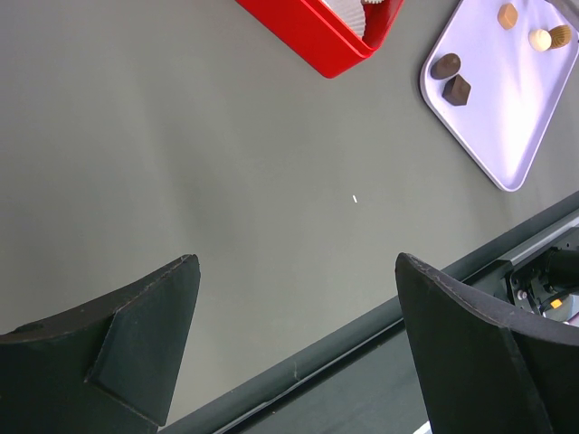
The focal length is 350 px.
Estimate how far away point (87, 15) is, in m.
0.250
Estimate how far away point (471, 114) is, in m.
0.439
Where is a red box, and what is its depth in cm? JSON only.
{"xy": [306, 24], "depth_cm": 28.9}
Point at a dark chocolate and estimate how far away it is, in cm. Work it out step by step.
Position in the image: (457, 89)
Edge pixels: (447, 82), (467, 100)
Size in the image = sqrt((467 - 447)**2 + (100 - 82)**2) = 27 px
Real size ~ 3.2 cm
Distance = focal length * real size / size in the image = 350 * 3.2 / 27 = 41.5 cm
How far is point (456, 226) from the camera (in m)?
0.433
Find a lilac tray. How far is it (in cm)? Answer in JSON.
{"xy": [517, 81], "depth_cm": 48.4}
